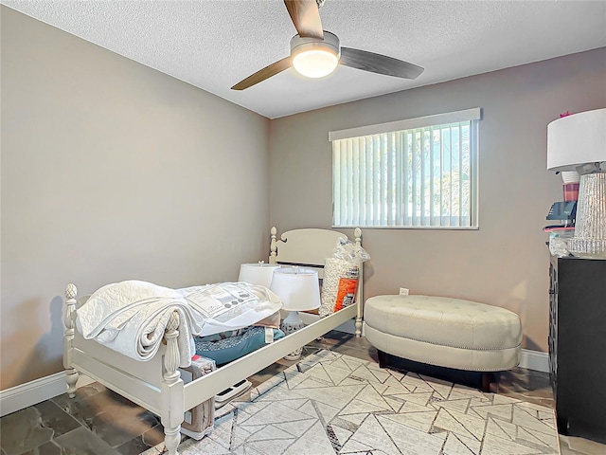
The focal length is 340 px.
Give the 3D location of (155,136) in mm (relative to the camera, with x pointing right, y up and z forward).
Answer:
(-1271, 788, 2912)

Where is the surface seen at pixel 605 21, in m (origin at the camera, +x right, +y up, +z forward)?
(1.99, 1.35, 2.21)

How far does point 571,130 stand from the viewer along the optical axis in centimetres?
177

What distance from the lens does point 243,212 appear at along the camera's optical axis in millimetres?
3883

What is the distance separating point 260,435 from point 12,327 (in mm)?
1702

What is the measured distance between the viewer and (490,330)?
2.29m

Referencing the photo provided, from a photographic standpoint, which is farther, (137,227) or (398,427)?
(137,227)

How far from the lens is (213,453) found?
5.58 feet

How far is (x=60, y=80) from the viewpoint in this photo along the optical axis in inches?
91.4

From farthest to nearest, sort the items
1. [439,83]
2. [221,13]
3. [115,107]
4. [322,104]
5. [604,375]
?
[322,104] → [439,83] → [115,107] → [221,13] → [604,375]

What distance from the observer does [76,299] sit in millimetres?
2268

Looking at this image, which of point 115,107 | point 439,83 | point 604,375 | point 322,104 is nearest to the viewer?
point 604,375

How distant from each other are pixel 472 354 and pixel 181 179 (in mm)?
2767

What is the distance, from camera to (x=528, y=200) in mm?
2803

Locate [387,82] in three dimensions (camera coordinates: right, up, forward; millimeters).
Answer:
(795, 1355, 3166)

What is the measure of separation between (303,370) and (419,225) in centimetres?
174

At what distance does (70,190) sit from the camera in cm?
238

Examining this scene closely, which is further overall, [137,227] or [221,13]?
[137,227]

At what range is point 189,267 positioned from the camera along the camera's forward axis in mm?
3227

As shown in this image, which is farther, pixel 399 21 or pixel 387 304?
pixel 387 304

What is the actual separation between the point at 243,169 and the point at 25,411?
275cm

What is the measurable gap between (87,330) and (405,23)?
2643 millimetres

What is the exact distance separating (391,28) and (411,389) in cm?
250
